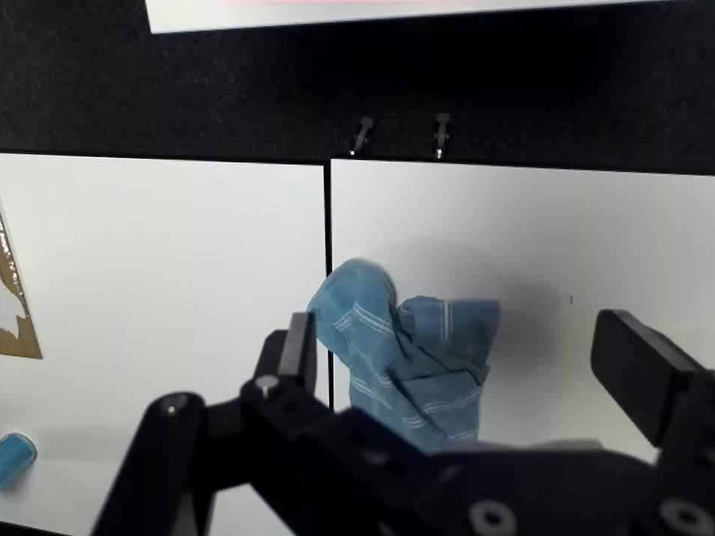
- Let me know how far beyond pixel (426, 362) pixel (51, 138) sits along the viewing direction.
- 723 millimeters
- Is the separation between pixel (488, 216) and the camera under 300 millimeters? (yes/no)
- no
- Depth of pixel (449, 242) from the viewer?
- 606 millimeters
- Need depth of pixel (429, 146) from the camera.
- 1184 millimeters
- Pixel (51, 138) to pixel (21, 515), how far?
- 914 millimeters
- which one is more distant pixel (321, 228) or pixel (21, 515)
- pixel (21, 515)
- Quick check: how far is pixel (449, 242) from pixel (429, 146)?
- 633 millimeters
